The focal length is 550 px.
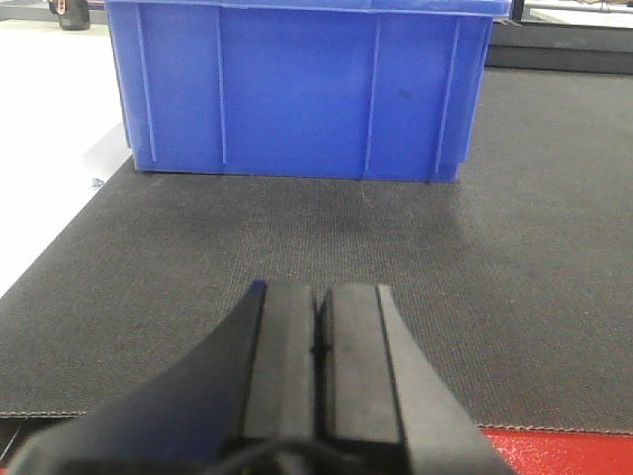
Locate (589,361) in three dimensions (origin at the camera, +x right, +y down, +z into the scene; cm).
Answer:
(15.0, 6.8, 31.3)

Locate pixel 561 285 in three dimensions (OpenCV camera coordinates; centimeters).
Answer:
(16.6, 3.2, 38.1)

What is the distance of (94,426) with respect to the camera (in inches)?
2.76

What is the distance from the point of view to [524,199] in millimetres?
508

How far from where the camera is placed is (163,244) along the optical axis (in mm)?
405

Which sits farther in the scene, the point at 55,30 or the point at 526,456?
the point at 55,30

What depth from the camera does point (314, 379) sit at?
0.085 metres

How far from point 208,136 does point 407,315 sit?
10.40 inches

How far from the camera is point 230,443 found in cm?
6.7

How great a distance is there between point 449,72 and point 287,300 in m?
0.417

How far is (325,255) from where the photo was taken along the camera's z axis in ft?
1.314

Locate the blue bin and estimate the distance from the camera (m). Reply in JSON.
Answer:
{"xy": [299, 71], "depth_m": 0.473}

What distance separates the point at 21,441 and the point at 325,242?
0.764ft

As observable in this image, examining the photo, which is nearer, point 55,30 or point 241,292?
point 241,292

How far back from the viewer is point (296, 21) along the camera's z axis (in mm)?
451

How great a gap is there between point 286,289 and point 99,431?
0.049 meters

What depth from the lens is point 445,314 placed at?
34.5cm

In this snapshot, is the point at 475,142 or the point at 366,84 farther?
the point at 475,142
